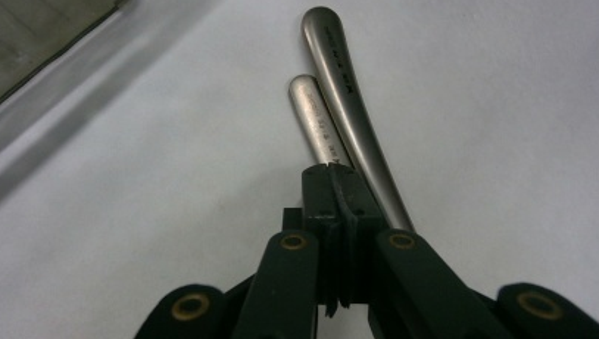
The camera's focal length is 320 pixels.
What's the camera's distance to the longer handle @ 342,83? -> 4.1 inches
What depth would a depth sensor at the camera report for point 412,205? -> 4.6 inches
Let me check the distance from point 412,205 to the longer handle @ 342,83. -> 2.0 inches
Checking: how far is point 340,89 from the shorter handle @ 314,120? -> 0.6 inches
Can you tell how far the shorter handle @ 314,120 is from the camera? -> 4.5 inches
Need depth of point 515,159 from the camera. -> 5.1 inches
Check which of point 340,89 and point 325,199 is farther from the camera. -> point 340,89
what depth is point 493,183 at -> 5.0 inches
